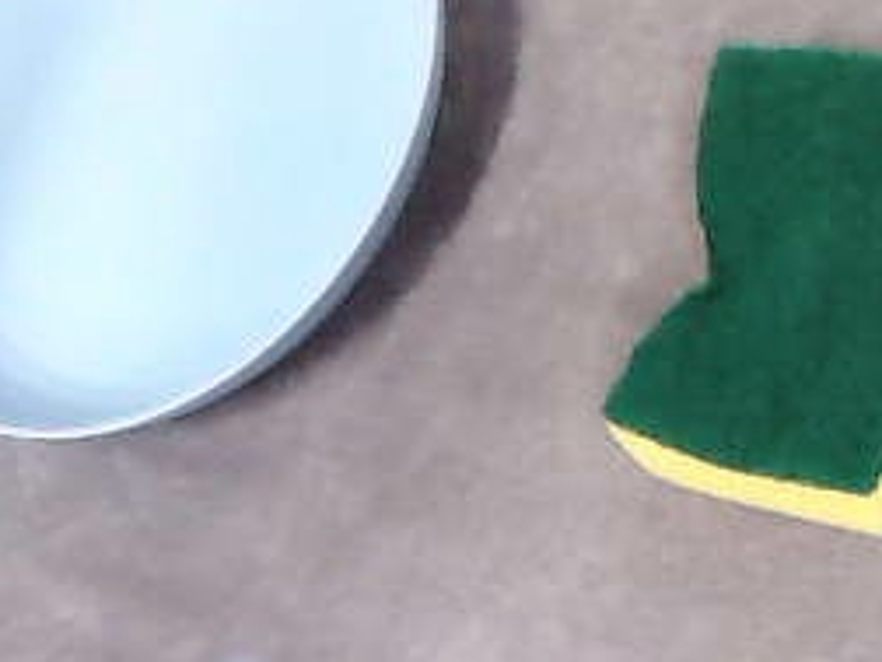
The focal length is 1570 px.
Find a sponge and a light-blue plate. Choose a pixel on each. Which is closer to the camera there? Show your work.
Sponge: at (771, 397), depth ≈ 33.8 cm
Light-blue plate: at (141, 138), depth ≈ 46.9 cm
Depths: 33.8 < 46.9
Answer: sponge
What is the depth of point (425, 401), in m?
0.412
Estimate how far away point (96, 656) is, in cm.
42.9
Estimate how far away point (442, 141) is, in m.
0.433
